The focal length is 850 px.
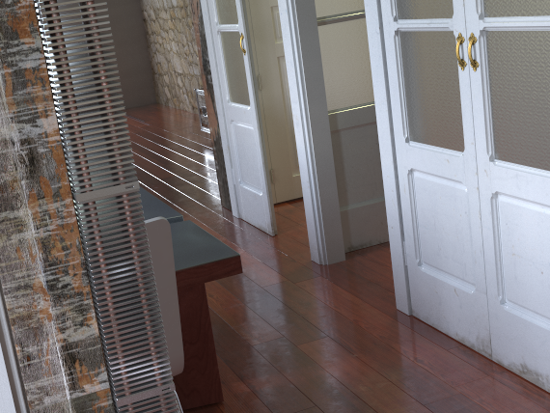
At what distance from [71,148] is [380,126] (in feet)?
6.87

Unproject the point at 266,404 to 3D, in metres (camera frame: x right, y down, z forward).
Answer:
(-0.03, 0.68, 2.94)

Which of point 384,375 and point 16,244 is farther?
point 384,375

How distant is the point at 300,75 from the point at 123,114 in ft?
8.54

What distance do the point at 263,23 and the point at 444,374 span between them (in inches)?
112

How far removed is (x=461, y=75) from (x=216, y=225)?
2603 mm

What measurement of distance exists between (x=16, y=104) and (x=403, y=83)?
2027 millimetres

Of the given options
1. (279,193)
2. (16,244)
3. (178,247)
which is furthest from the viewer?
(279,193)

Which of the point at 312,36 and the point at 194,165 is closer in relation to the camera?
the point at 312,36

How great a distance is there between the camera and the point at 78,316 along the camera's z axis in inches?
60.3

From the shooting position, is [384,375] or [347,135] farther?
[347,135]

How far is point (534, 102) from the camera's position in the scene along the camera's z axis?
8.43 ft

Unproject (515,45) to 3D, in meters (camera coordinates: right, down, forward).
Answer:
(0.71, -0.48, 2.59)

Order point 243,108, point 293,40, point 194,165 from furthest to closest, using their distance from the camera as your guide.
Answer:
point 194,165
point 243,108
point 293,40

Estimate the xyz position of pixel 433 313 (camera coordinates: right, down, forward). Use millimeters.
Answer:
(608, 411, 3359)

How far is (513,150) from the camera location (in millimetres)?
2708

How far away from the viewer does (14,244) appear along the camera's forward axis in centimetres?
146

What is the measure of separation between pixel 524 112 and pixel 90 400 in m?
1.64

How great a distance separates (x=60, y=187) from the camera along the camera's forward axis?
4.84 feet

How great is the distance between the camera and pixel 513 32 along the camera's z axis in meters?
2.58

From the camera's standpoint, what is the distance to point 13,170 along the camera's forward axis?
1436 millimetres

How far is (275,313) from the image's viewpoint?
3.73m

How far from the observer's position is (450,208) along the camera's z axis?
3107mm
